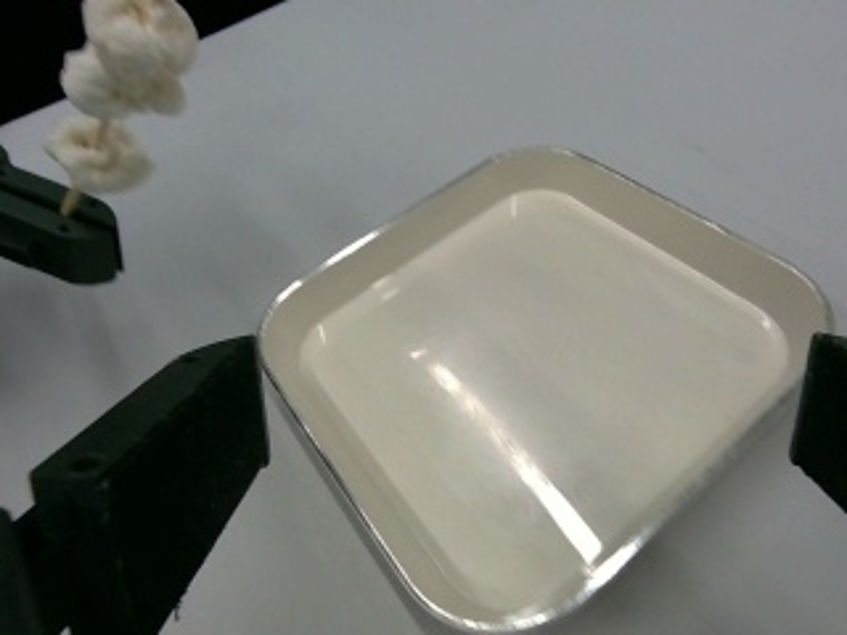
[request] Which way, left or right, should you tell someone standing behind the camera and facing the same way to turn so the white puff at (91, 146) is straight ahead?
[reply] Left
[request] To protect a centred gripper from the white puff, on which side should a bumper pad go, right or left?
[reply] Left
